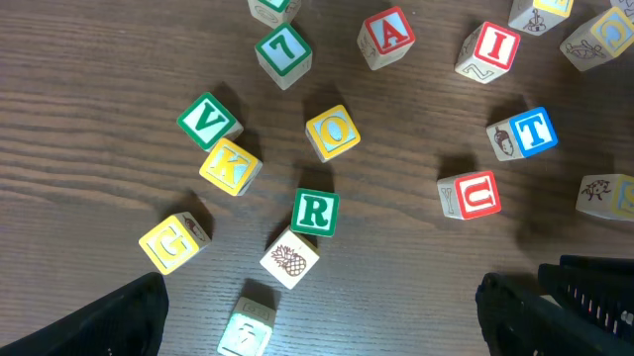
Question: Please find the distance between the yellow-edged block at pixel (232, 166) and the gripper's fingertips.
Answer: 142 millimeters

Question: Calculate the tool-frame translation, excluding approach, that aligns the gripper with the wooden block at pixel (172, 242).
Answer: left: 97 millimeters / down: 61 millimeters

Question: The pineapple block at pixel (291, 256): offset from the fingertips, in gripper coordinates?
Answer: left: 18 millimeters / down: 72 millimeters / forward: 102 millimeters

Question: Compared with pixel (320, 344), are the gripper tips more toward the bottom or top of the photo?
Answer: top

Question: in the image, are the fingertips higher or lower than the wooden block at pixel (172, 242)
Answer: lower

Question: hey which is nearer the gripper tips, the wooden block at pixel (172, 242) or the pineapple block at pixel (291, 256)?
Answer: the pineapple block

